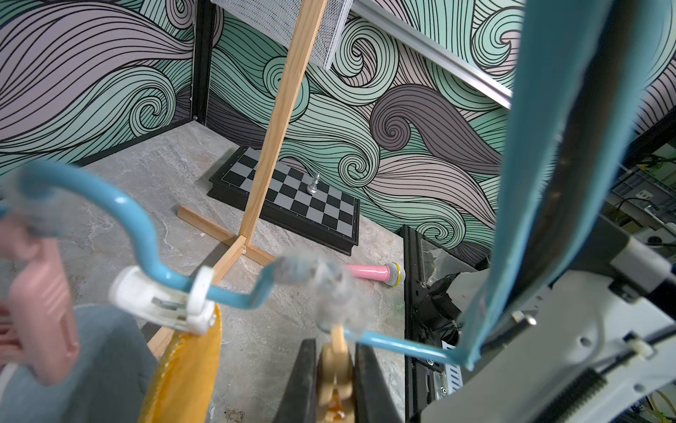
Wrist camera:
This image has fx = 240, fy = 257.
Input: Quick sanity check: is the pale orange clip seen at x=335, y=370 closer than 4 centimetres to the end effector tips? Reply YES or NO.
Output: YES
